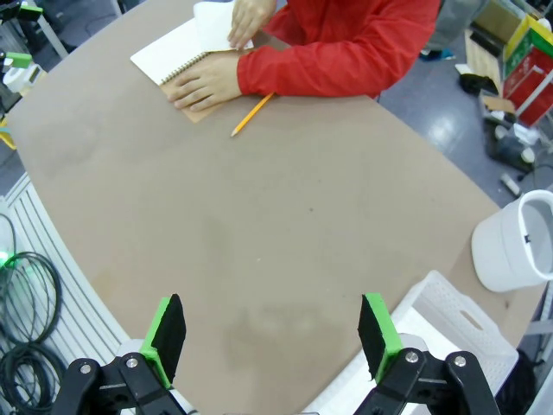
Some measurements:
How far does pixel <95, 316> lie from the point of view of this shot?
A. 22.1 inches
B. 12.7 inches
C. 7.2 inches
A
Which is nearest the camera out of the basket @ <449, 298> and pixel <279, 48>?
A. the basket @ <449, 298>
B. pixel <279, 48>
A
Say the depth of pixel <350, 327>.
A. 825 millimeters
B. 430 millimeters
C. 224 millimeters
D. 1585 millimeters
B
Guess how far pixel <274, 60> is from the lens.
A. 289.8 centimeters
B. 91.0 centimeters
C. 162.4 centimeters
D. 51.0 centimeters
D
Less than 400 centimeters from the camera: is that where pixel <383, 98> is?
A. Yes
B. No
A
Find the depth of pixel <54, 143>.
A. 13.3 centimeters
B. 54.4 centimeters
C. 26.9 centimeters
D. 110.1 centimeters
B
